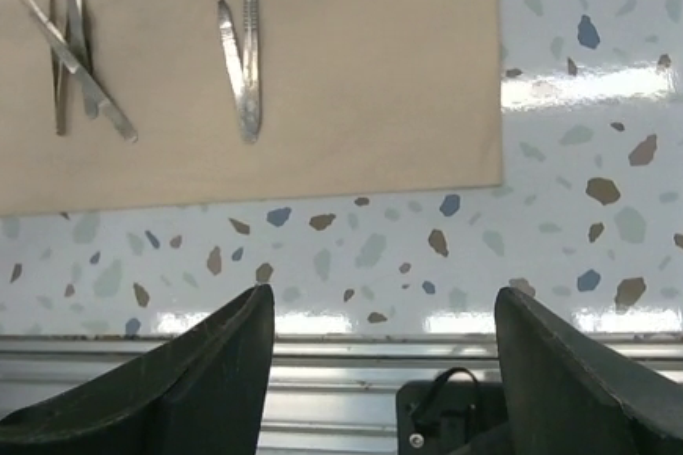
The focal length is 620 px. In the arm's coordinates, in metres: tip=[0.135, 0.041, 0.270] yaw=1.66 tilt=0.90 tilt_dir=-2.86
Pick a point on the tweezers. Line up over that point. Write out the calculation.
Tweezers: at (242, 61)
Where the gripper would land: (481, 254)
Offset right in the picture ~ -0.166 m
Offset up in the picture ~ 0.134 m
Picture right, in the arm's axes = (cos(yaw), sin(yaw)) = (cos(1.66), sin(1.66)) = (-0.089, 0.996)
Picture up, in the arm's axes = (-sin(yaw), cos(yaw)) = (-0.996, -0.089)
Move = offset right * picture right + offset up * picture up = -0.166 * (-0.089, 0.996) + 0.134 * (-0.996, -0.089) = (-0.119, -0.177) m
Target = tip + move = (0.135, 0.041) + (-0.119, -0.177) = (0.016, -0.136) m
Distance to move = sqrt((-0.119)**2 + (-0.177)**2) = 0.213 m
Lined up before moving (within 0.02 m)? 0.213 >= 0.02, so no
